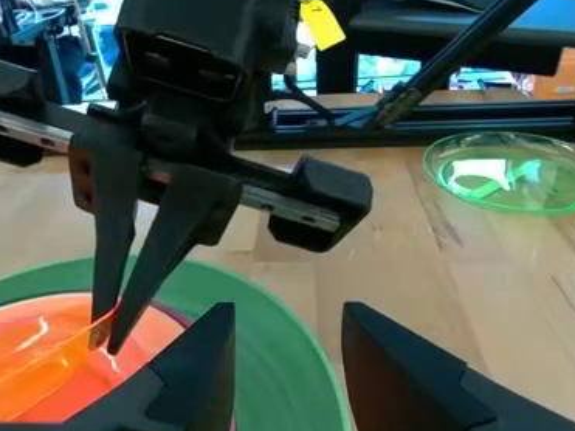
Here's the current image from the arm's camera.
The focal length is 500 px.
> Tell me if the green plate near <516, 172> is further right than the fingers.
Yep
> how far ahead along the gripper direction is the green plate near <516, 172>
Roughly is fine.
363 mm
> How far is the orange plate near <6, 368> from where the picture was taken? Roughly is fine.
229 mm
